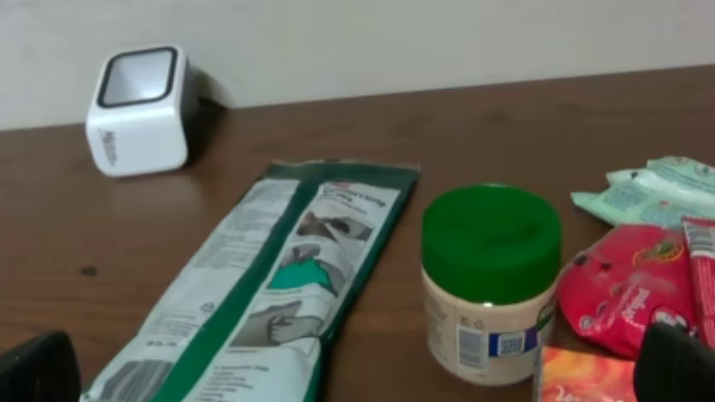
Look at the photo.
The actual distance between the spot at (45, 239) and the green-lidded jar at pixel (491, 281) is close to 37.6 cm.
The range from the camera to the white-green pack at pixel (709, 205) is 34.3 cm.
The white-green pack at pixel (709, 205) and the spot at (557, 80) sit about 28.3 cm from each other.
The camera depth at the spot at (45, 239) is 44.9 cm.
As the crow flies, the spot at (686, 350) to the spot at (261, 5) is 55.6 cm.
